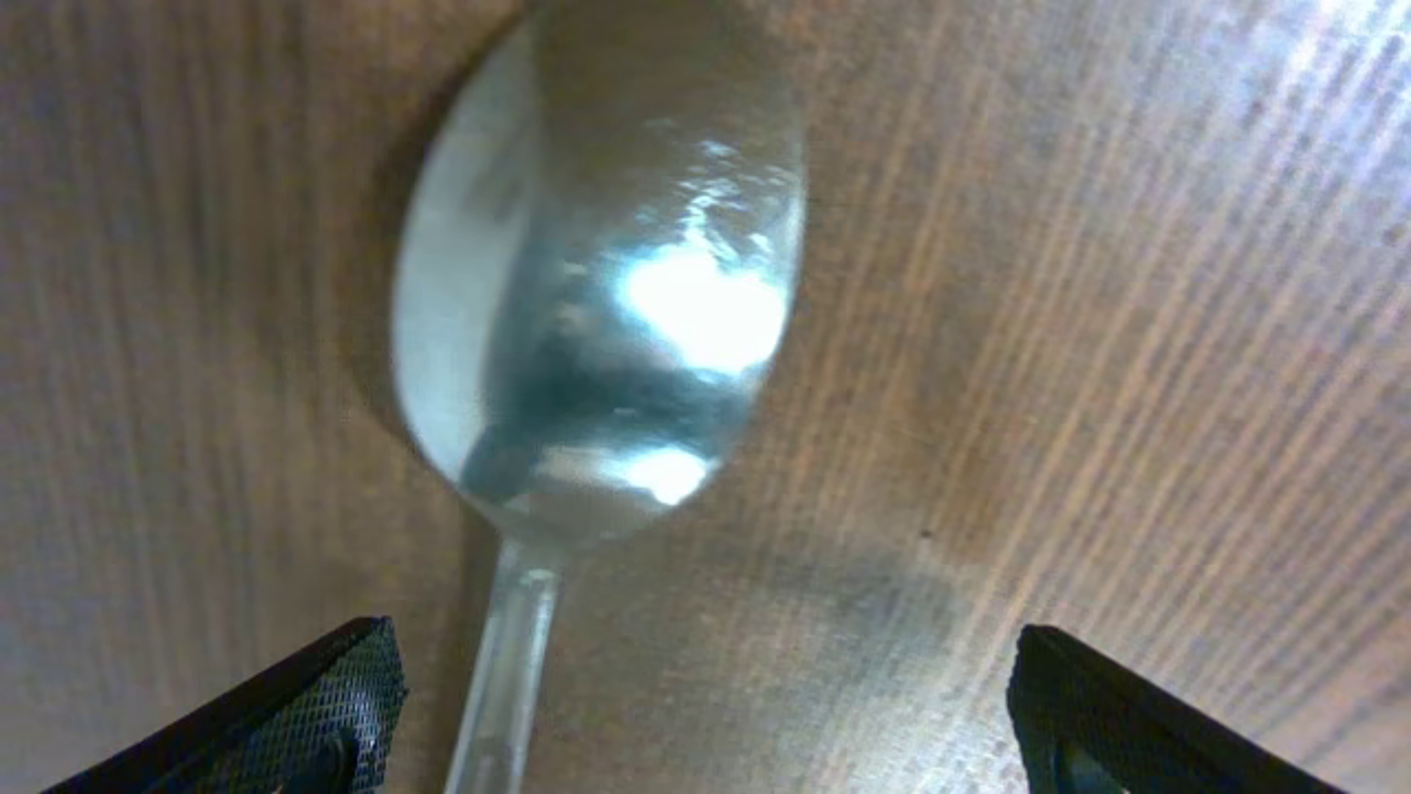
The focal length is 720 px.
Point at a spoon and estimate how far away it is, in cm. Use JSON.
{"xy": [600, 263], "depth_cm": 7.7}
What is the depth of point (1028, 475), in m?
0.097
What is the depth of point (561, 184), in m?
0.076
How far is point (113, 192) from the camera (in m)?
0.089
